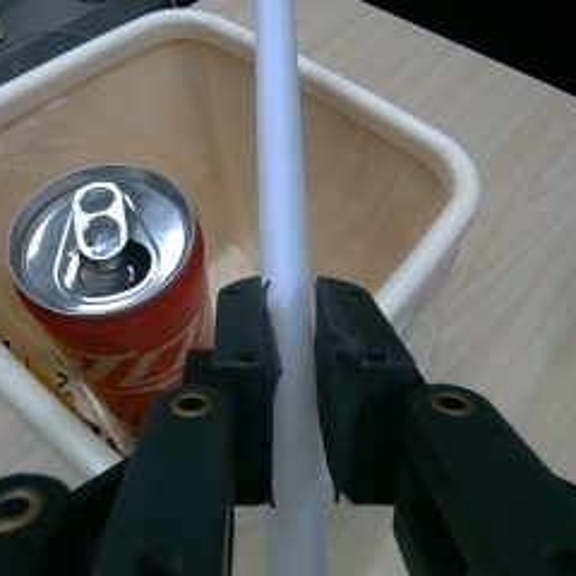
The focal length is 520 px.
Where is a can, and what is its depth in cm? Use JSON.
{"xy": [106, 236], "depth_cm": 15.0}
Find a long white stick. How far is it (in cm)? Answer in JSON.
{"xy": [301, 462], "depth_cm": 8.8}
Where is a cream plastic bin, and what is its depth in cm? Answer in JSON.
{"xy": [138, 102], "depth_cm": 23.0}
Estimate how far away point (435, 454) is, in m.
0.06
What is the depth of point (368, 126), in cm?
19.4
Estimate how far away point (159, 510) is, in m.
0.05
